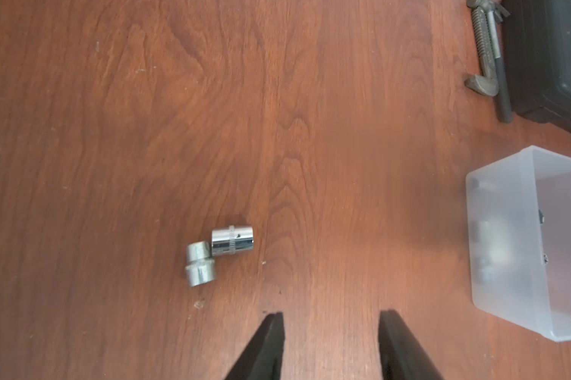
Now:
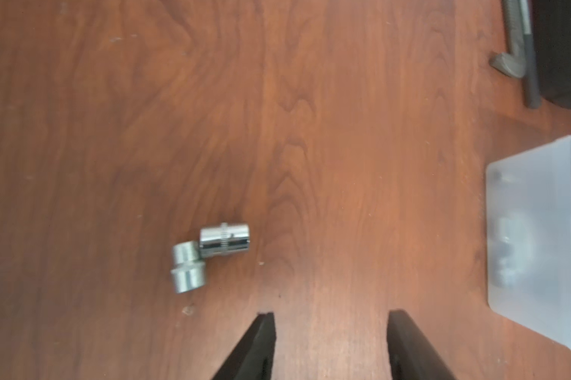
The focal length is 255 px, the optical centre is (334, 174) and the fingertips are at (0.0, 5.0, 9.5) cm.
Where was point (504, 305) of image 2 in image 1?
[487, 301]
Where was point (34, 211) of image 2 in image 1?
[69, 216]
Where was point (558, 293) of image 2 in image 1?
[529, 287]
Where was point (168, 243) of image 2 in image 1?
[183, 243]
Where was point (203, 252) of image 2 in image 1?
[213, 251]
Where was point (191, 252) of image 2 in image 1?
[203, 251]
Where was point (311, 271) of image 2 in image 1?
[308, 270]
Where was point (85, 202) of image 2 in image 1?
[112, 208]
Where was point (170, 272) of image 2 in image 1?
[184, 268]
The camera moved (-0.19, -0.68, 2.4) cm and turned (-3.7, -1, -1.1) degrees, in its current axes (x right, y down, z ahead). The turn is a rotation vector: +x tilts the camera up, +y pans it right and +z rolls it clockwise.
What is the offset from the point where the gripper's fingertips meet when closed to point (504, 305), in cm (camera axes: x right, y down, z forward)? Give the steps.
Same point in image 1: (487, 301)
Lens distortion: small
Without the rotation = (487, 301) rotated by (3.7, 1, 1.1) degrees = (486, 285)
Shift in y = 285 − 305 = -20 px
Pixels from centre = 285 − 174 = 111 px
Depth = (focal length × move down − pixels from centre × move ahead) ÷ shift = (255 × (-0.68) − 111 × 2.4) ÷ (-20) = (-173.4 − 266.4) ÷ (-20) = -439.8 ÷ (-20) = 22.0 cm
Right of the camera ≈ 14.8 cm
Down from the camera ≈ 10.6 cm
From the fingertips = (right, down, depth) − fingertips = (14.8, 10.6, 22.0) − (0.0, 5.0, 9.5) = (14.8, 5.6, 12.5) cm
Between the fingers? no
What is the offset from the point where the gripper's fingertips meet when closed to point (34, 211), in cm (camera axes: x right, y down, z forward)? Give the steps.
Same point in image 1: (69, 216)
Lens distortion: small
Without the rotation = (69, 216) rotated by (3.7, 1, 1.1) degrees = (80, 194)
Shift in x = 80 − 34 = 46 px
Pixels from centre = 80 − 334 = -254 px
Depth = (focal length × move right − pixels from centre × move ahead) ÷ shift = (255 × (-0.19) − (-254) × 2.4) ÷ 46 = (-48.45 − (-609.6)) ÷ 46 = 561.15 ÷ 46 = 12.2 cm
Right of the camera ≈ -14.4 cm
Down from the camera ≈ 1.6 cm
From the fingertips = (right, down, depth) − fingertips = (-14.4, 1.6, 12.2) − (0.0, 5.0, 9.5) = (-14.4, -3.4, 2.7) cm
Between the fingers? no
